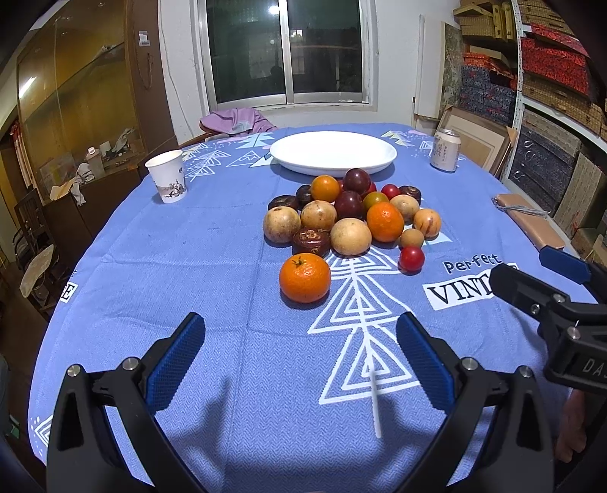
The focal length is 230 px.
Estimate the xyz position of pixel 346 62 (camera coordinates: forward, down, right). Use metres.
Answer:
(1.210, -1.308, 0.328)

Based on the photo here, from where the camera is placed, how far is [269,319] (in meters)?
0.20

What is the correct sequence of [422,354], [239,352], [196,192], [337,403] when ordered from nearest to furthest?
[422,354]
[337,403]
[239,352]
[196,192]

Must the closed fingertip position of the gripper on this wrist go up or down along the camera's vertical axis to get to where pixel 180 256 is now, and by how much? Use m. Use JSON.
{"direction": "up", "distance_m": 0.026}

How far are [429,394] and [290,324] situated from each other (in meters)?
0.14

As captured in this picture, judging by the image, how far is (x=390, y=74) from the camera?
116.4 centimetres

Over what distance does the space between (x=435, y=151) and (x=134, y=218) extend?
629 mm

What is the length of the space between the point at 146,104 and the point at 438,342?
4.872 ft

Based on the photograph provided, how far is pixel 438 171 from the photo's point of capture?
0.43 metres

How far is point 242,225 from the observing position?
0.31m

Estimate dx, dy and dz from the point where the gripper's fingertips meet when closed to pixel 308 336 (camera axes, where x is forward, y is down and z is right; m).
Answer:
(0.051, 0.036, 0.007)

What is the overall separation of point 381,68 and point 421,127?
0.54 metres

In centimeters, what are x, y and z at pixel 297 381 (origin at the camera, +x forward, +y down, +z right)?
(15.3, 9.8, -0.1)

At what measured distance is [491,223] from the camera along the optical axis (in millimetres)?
284

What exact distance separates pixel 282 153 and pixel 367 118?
1.28 m

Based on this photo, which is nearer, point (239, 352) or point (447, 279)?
point (239, 352)

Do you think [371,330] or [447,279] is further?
[447,279]

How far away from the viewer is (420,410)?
0.12 m

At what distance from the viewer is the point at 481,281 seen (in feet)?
0.67

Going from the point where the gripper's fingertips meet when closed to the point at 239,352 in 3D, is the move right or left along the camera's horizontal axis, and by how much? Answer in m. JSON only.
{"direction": "left", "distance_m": 0.049}

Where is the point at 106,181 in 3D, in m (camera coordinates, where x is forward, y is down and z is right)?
(0.883, -0.366, -1.029)

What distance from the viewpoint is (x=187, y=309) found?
0.676 ft

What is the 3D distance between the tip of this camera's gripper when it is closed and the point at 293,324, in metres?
0.07

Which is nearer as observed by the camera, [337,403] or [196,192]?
[337,403]

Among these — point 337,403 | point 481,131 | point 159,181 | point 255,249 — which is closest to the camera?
point 337,403

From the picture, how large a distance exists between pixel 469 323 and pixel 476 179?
1.336 feet

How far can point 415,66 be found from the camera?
1.09 meters
